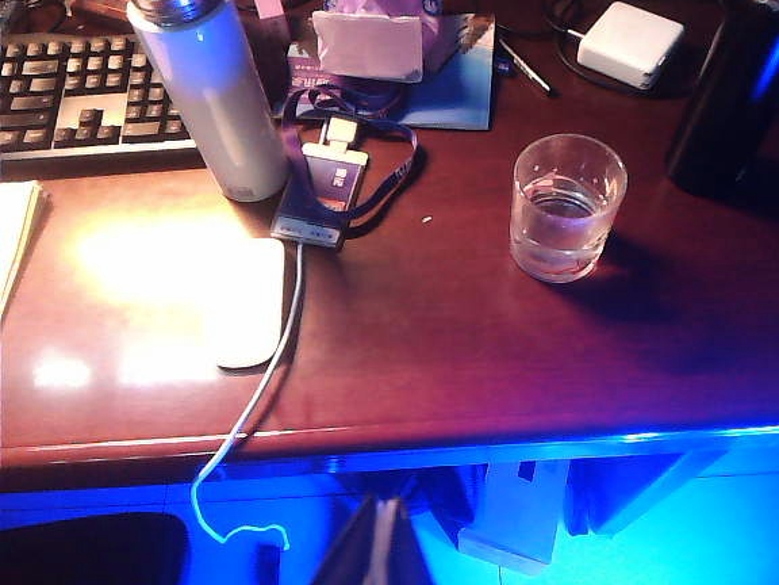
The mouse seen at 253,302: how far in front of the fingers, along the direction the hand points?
About 34.0 centimetres, forward only.
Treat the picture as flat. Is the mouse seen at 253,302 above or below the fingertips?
In the picture, the mouse seen at 253,302 is above the fingertips.
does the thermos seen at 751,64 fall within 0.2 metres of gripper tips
nope
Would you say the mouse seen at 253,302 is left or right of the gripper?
Left, no doubt.
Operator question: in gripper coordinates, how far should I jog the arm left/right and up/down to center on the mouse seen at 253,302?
Move 14.4 centimetres left and 18.2 centimetres down.
